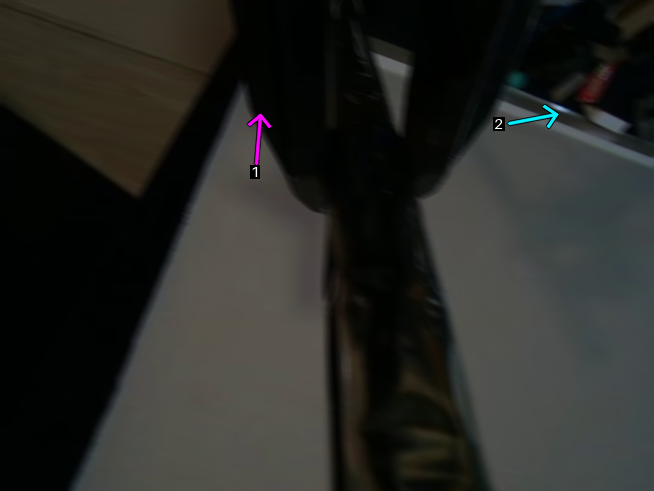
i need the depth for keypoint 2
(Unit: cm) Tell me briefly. It's about 67.5 cm away.
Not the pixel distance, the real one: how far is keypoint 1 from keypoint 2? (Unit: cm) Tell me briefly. Best guess: 75.0 cm.
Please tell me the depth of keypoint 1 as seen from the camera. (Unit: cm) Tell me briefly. 7.5 cm.
